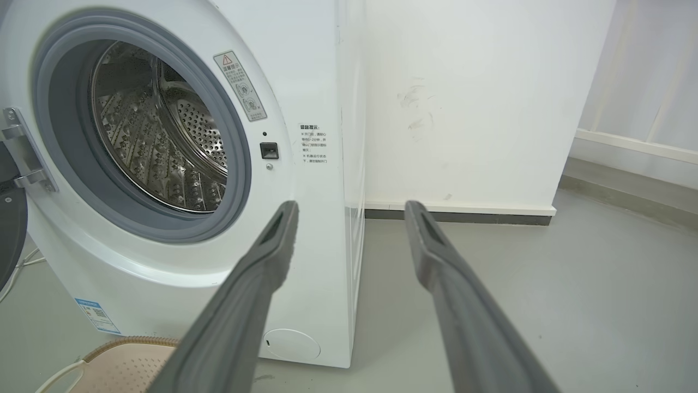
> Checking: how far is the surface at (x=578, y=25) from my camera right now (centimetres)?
70.6 centimetres
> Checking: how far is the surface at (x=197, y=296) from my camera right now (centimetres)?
48.5 centimetres
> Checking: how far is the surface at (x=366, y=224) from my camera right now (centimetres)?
106.5 centimetres
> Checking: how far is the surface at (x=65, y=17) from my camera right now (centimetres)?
30.4 centimetres
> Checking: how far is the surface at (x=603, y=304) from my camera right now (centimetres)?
66.5 centimetres
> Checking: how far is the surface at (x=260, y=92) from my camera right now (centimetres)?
31.9 centimetres
